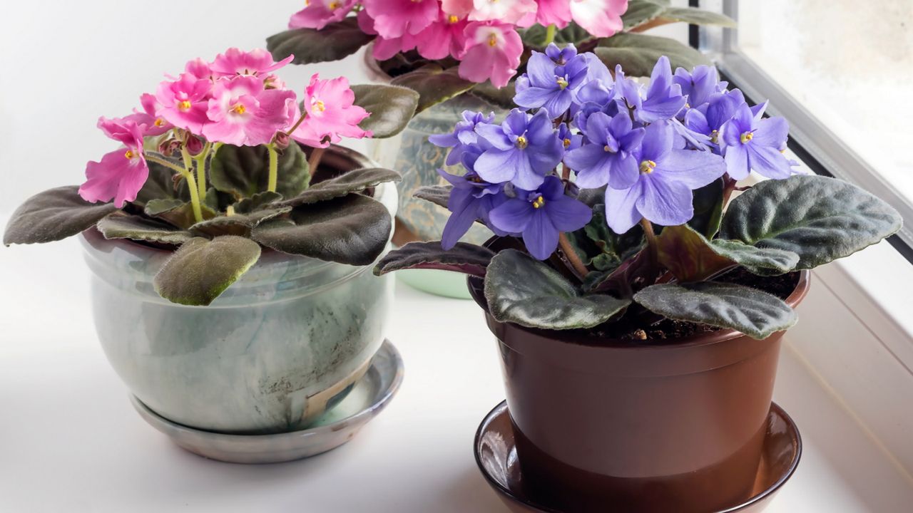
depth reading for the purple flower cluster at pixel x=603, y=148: 0.580 m
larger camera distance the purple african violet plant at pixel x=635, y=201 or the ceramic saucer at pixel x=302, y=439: the ceramic saucer
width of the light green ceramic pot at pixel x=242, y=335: 0.139 m
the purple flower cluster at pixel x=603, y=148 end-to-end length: 0.138 m
